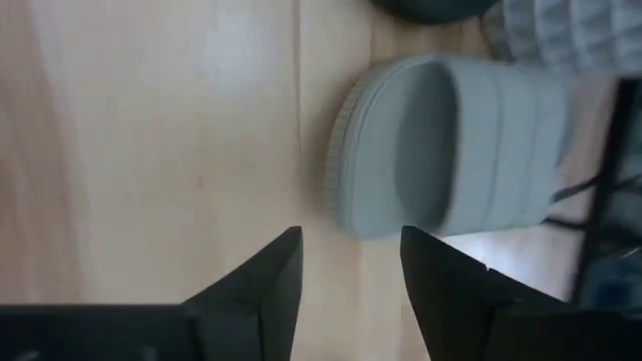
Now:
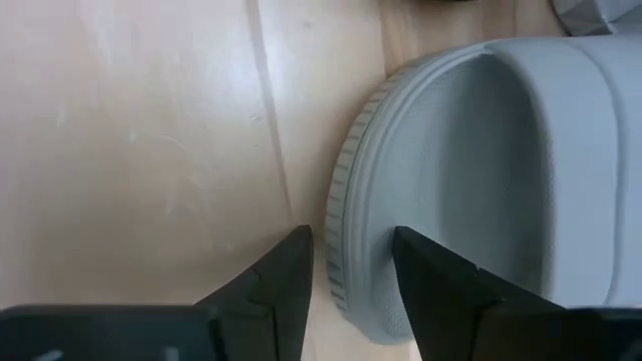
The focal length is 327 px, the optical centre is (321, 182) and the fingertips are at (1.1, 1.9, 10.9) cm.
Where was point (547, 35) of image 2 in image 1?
[477, 56]
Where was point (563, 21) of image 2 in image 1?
[493, 47]
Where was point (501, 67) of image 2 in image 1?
[442, 71]
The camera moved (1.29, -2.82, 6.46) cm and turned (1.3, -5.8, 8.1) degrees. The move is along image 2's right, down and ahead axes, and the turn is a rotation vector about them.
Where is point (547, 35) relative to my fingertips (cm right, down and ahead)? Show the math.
Same point in image 1: (477, 56)
Lens distortion: small
With the camera's turn undone = (477, 56) rotated by (-1.3, 5.8, -8.1) degrees = (498, 34)
Shift in x = 498 - 547 = -49 px
Pixels from centre = 498 - 321 = 177 px
Depth = (focal length * move right - pixels from centre * move ahead) / shift = (327 * 1.29 - 177 * 6.46) / (-49) = (421.83 - 1143.42) / (-49) = -721.59 / (-49) = 14.7 cm
Right of the camera: about 10.3 cm
Down from the camera: about -6.7 cm
From the fingertips = (right, down, depth) - fingertips = (10.3, -6.7, 14.7) - (1.1, 1.9, 10.9) = (9.2, -8.6, 3.8) cm
Would the fingertips close on that exact spot? no
